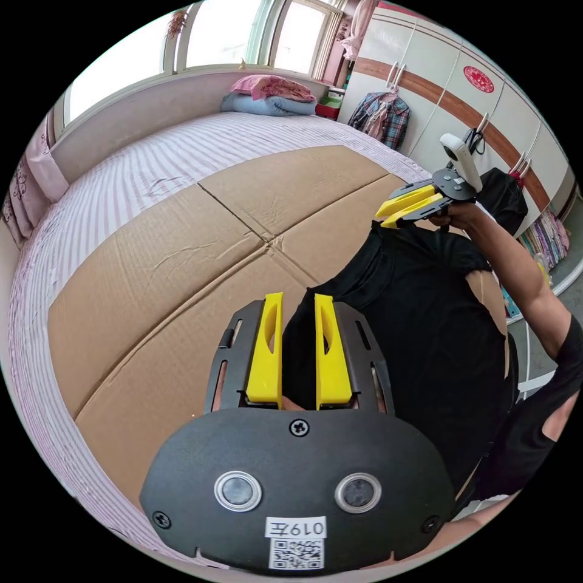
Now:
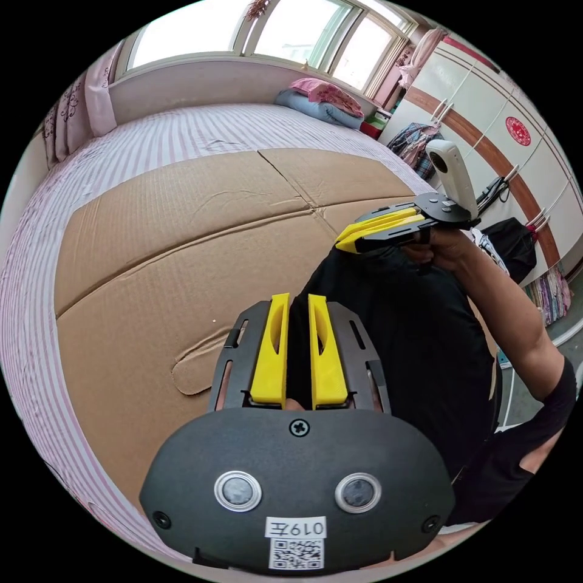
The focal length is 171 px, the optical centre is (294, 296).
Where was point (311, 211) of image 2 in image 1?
[267, 247]
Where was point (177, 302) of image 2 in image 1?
[157, 403]
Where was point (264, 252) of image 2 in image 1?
[220, 327]
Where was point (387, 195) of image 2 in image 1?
[357, 186]
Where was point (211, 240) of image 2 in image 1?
[165, 328]
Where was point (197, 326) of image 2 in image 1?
[181, 422]
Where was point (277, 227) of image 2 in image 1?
[228, 288]
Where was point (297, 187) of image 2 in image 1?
[246, 218]
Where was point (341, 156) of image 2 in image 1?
[296, 154]
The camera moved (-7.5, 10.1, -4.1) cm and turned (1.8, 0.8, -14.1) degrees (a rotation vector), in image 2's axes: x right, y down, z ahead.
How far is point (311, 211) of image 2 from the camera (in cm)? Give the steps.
In image 1: (267, 247)
Lens distortion: too large to triangulate
Depth ≈ 36.8 cm
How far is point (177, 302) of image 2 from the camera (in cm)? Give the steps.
In image 1: (157, 403)
Lens distortion: too large to triangulate
Depth ≈ 20.9 cm
